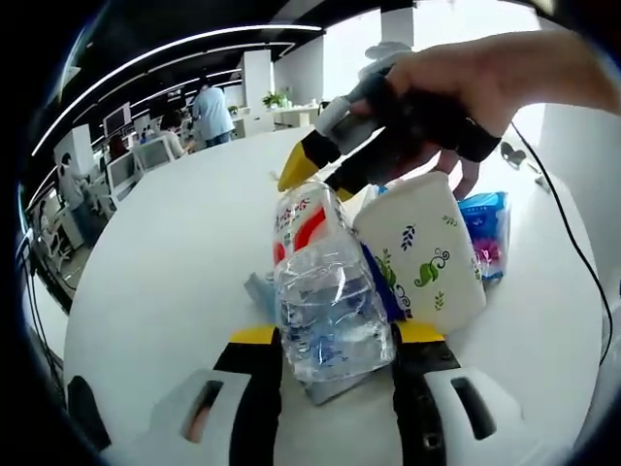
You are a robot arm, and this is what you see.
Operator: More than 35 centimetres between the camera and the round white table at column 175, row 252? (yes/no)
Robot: no
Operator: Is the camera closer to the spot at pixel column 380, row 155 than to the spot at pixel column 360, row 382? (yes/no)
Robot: no
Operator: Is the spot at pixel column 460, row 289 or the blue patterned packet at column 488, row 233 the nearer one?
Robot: the spot at pixel column 460, row 289
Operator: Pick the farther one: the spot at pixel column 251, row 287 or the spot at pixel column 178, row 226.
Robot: the spot at pixel column 178, row 226
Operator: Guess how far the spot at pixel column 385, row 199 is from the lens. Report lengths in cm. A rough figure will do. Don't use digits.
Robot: ten centimetres
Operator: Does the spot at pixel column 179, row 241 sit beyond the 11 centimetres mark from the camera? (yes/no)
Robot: yes
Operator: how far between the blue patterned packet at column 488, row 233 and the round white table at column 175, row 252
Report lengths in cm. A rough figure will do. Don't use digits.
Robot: thirty-two centimetres
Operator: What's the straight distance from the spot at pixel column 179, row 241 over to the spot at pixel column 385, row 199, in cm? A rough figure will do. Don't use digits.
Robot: twenty-five centimetres
